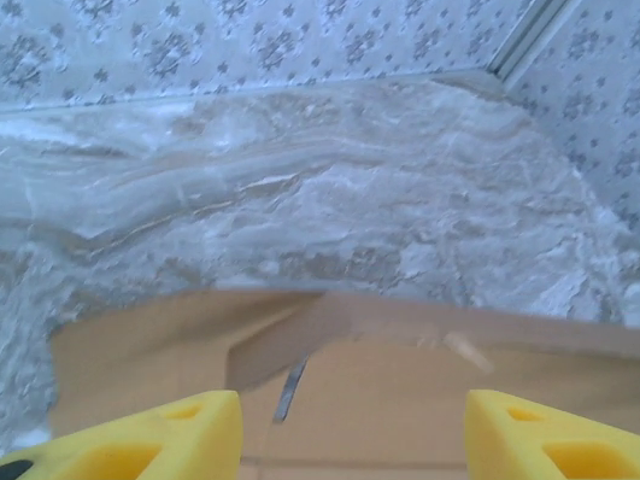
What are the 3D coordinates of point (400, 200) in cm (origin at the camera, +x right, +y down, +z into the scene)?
(8.4, -4.1, 48.9)

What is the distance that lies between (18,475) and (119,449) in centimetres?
1.3

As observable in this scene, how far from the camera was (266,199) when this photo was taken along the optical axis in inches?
17.01

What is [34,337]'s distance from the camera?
308 mm

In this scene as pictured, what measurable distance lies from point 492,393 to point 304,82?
0.528 metres

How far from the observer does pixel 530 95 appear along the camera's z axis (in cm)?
74.5

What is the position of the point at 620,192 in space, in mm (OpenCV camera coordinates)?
(438, -69, 662)

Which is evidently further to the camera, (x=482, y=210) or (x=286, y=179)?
(x=482, y=210)

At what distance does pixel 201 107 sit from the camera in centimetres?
46.7

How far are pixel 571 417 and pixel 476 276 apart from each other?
409mm

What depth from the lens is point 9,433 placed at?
277 millimetres

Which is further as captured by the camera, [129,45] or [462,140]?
[462,140]

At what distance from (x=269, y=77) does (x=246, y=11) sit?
3.68 inches

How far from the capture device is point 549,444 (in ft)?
0.220

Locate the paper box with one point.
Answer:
(436, 419)

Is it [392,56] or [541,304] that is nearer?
[541,304]

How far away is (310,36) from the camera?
20.04 inches

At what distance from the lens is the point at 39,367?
30.0 centimetres
